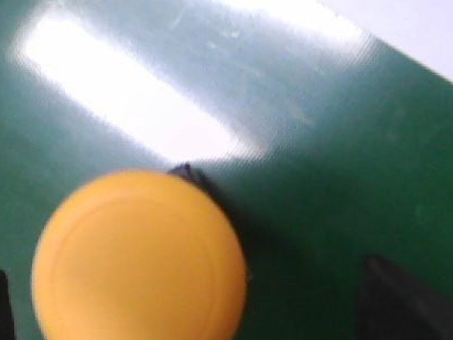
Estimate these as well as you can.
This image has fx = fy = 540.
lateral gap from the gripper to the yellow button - Left 1.0cm
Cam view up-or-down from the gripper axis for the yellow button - Up
